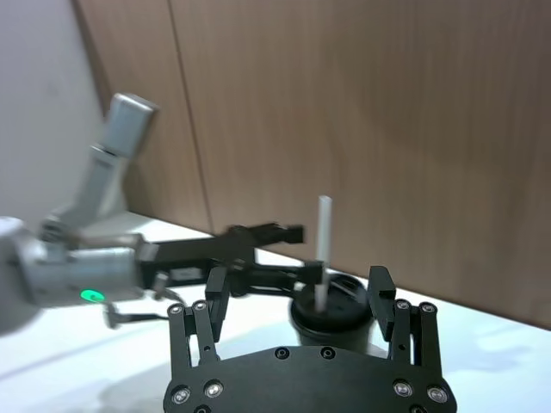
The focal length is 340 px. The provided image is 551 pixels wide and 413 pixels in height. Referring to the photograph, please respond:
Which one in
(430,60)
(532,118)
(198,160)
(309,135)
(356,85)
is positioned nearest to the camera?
(532,118)

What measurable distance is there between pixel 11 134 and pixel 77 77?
188mm

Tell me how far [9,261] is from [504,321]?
1.800ft

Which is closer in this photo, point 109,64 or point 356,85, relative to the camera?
point 356,85

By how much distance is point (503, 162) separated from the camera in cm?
37.7

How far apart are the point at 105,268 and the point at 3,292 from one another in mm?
77

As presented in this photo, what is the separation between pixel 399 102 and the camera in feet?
1.415

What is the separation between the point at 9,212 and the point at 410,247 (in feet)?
2.569

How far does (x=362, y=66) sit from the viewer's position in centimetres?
44.5

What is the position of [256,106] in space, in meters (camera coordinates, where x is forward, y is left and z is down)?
(0.598, 0.037, -0.177)

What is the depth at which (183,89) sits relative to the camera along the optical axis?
28.08 inches

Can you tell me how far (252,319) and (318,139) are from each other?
303 millimetres

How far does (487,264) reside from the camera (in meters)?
0.428

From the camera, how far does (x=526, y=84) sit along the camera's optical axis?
33.9cm

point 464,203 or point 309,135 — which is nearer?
point 464,203

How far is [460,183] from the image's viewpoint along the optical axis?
41.6cm

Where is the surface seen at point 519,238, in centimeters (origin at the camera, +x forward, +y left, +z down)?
(39.3, -28.4, 3.8)

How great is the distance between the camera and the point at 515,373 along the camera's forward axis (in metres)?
0.362

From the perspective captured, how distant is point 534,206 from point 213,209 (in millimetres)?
619

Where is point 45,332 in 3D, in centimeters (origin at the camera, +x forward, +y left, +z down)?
(56.3, 39.0, 21.2)

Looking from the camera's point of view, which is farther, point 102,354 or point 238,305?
point 238,305

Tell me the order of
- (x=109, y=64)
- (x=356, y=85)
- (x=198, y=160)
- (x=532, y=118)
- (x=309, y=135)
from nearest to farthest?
1. (x=532, y=118)
2. (x=356, y=85)
3. (x=309, y=135)
4. (x=198, y=160)
5. (x=109, y=64)

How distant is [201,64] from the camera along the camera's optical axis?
648 millimetres
